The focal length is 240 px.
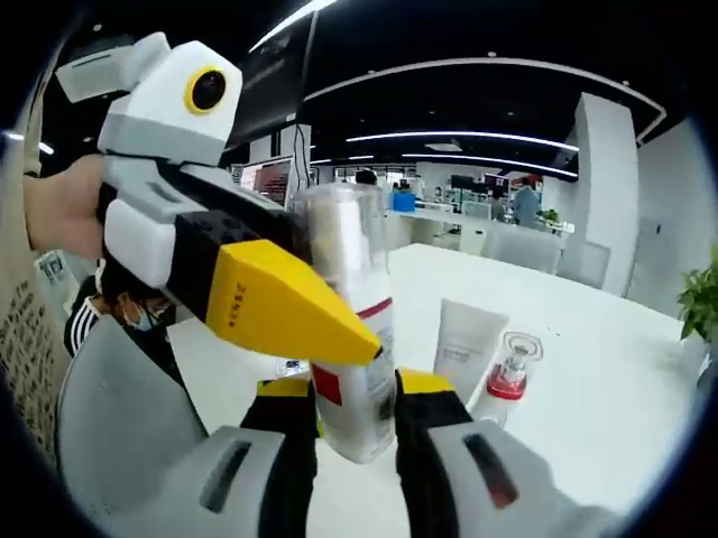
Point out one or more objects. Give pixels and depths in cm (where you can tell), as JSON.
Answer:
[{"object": "white tube", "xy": [467, 350], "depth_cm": 17.7}, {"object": "red band", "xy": [380, 307]}]

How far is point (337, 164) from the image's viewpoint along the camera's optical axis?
528.5 centimetres

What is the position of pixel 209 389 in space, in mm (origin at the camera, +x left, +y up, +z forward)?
(226, -185, 274)

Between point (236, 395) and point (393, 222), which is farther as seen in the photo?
point (393, 222)

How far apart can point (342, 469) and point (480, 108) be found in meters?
4.13

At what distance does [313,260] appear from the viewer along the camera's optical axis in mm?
73

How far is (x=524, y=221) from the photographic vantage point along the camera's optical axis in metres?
2.90

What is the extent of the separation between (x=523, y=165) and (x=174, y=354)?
6.12m

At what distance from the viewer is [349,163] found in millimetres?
5209

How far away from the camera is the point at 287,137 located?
3.74m

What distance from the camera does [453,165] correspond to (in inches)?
185.11

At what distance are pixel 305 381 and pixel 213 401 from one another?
286mm

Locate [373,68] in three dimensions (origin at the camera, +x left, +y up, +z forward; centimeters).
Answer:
(-20.1, 248.0, 213.6)

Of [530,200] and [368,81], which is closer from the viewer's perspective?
[368,81]

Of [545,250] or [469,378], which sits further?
[545,250]

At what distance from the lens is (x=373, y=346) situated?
6.3 centimetres

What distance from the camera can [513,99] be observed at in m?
2.05

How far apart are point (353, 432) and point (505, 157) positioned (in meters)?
5.91
